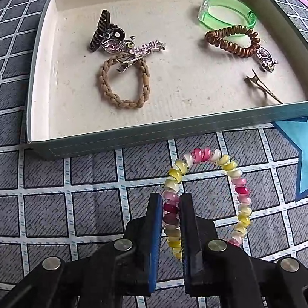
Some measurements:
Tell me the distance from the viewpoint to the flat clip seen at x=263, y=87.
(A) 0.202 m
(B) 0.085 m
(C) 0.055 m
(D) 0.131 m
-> A
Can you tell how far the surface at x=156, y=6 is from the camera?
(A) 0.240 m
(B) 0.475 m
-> A
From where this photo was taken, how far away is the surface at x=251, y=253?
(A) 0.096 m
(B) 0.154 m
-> B
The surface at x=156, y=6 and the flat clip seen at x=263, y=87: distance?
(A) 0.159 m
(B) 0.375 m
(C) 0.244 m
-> A
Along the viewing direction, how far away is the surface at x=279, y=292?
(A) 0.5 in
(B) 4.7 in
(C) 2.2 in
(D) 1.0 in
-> C
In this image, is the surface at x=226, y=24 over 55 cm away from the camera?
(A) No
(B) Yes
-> A
